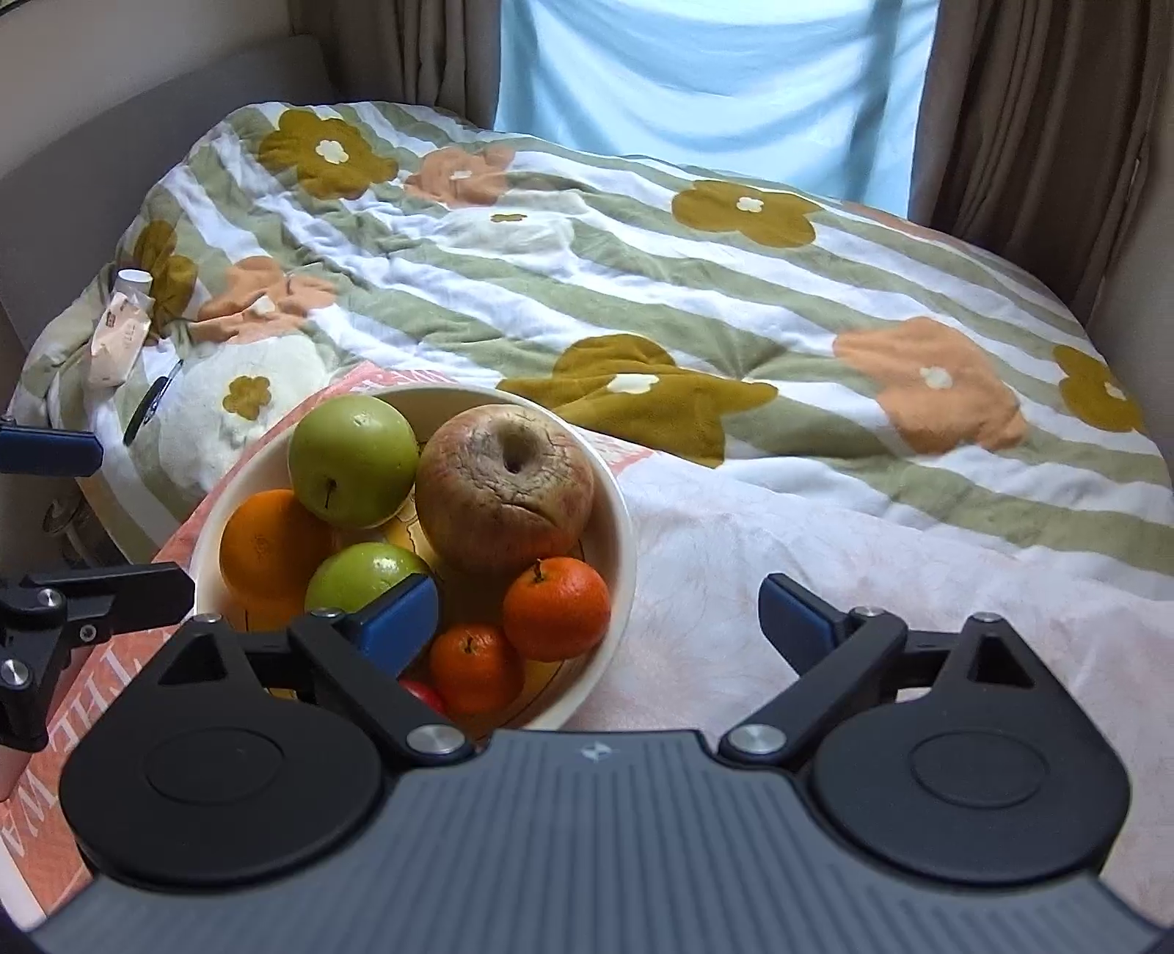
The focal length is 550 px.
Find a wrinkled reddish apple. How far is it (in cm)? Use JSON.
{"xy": [503, 478], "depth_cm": 19.8}
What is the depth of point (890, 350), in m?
0.654
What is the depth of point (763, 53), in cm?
102.6
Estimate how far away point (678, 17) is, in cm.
102.2
